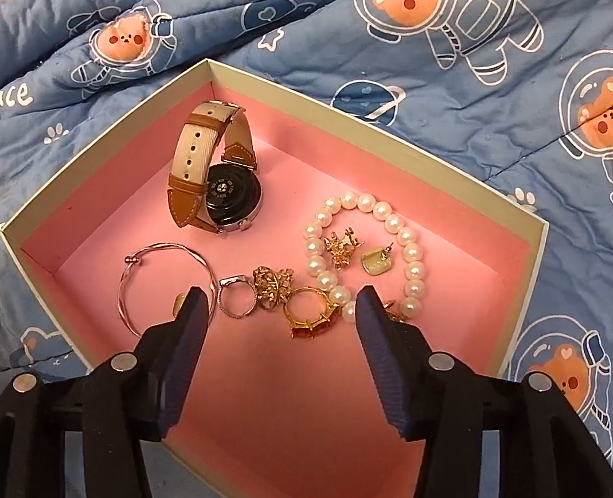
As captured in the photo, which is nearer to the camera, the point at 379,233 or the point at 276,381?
the point at 276,381

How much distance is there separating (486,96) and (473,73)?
16mm

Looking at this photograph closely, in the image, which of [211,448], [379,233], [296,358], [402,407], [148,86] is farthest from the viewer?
[148,86]

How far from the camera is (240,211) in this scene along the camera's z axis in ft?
0.573

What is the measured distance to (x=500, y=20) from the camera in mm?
143

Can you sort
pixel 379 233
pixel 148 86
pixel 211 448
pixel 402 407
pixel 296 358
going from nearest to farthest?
pixel 402 407 < pixel 211 448 < pixel 296 358 < pixel 379 233 < pixel 148 86

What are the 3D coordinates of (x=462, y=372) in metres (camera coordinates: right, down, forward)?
(0.038, 0.031, 0.077)

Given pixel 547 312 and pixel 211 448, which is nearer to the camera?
pixel 211 448

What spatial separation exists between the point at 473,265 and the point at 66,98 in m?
0.289

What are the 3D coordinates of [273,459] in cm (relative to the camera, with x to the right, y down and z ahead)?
(-1.2, 8.9, 12.9)

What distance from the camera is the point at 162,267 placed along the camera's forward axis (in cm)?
16.7

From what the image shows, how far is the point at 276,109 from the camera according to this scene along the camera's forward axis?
0.175m

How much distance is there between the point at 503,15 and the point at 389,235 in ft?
0.459

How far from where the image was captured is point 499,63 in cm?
16.4

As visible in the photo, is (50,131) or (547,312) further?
(50,131)

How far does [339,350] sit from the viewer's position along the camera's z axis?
5.99 inches

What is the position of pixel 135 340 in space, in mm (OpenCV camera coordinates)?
(-79, 45, 149)

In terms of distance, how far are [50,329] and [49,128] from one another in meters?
0.149

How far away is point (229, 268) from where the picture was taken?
0.168m

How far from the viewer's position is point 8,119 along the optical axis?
0.178 metres

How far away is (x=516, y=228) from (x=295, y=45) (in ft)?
0.568

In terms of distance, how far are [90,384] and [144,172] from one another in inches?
5.80

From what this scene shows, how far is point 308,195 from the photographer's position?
0.618 feet
